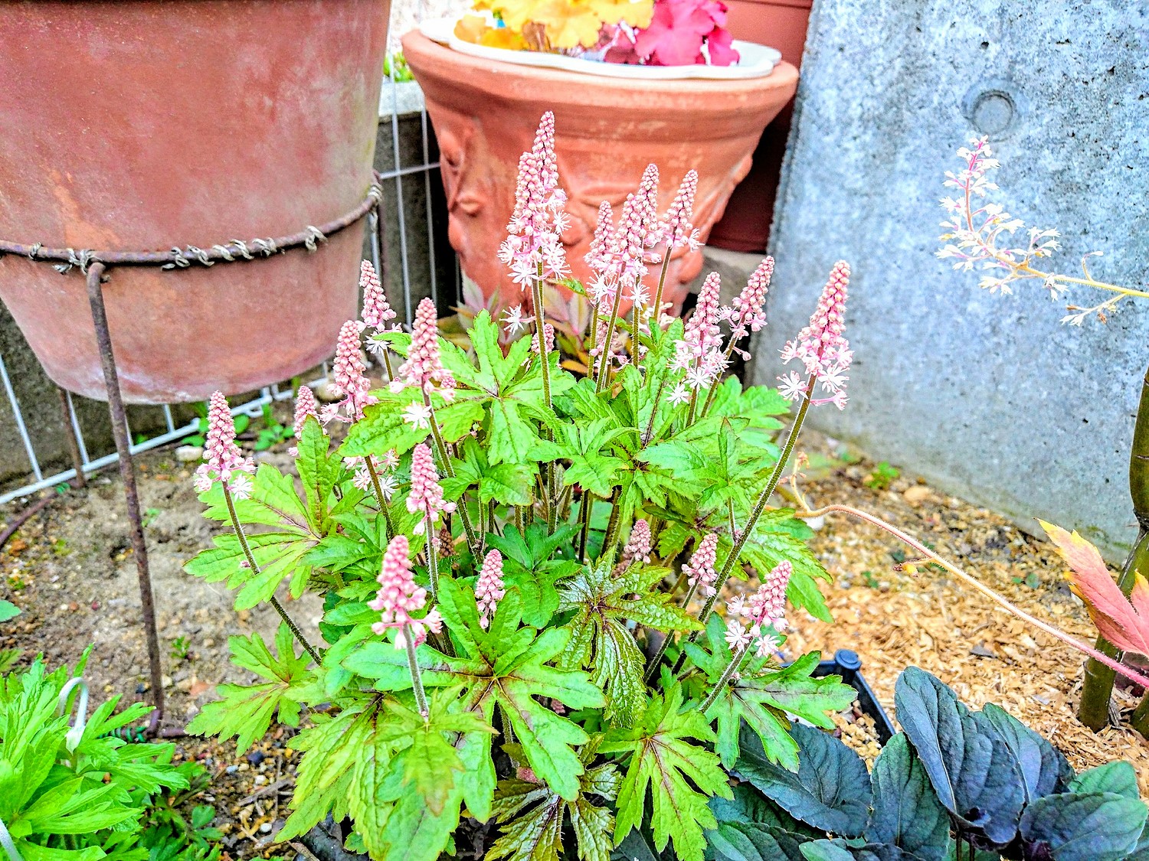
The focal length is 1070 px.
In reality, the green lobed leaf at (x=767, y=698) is 70mm wide.
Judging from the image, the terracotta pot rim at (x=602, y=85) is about 287mm long.
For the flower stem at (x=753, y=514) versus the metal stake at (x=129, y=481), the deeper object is the metal stake.
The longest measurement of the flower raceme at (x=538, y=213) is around 80mm.
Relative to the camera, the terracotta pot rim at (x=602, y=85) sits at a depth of 782mm.
